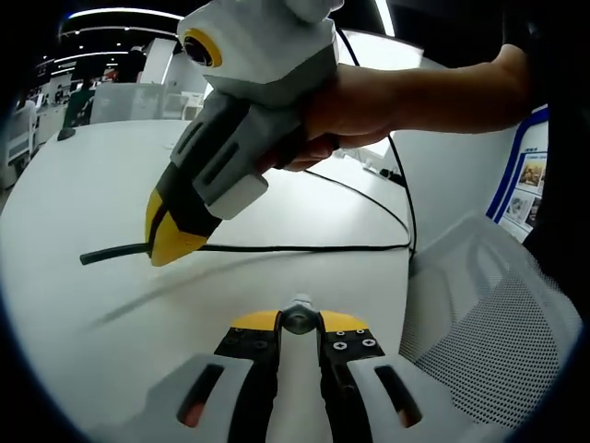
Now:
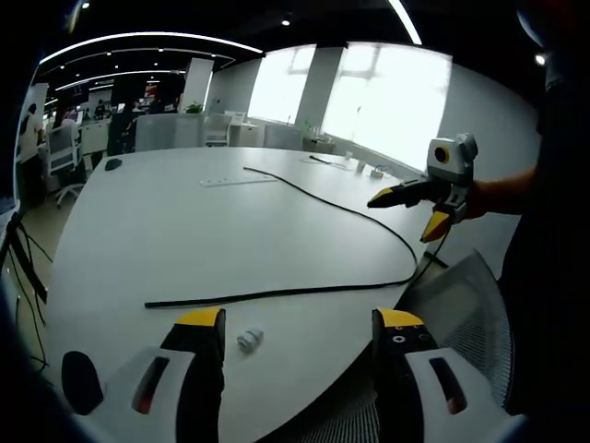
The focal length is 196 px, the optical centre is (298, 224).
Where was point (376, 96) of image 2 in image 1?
hidden
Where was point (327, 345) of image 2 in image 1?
[368, 320]
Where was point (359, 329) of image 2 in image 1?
[389, 297]
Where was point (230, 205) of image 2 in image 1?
hidden
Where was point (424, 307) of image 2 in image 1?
[434, 270]
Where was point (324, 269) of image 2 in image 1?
[328, 232]
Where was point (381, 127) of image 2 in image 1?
hidden
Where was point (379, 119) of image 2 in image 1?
hidden
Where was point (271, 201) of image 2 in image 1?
hidden
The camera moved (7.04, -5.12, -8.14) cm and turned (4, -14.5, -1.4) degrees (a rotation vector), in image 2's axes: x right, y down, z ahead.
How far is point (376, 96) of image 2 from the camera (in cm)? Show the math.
Same point in image 1: hidden, so can't triangulate
Estimated depth ≈ 235.1 cm
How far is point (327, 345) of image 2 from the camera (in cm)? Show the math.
Same point in image 1: (368, 320)
Lens distortion: too large to triangulate
Estimated depth ≈ 22.6 cm
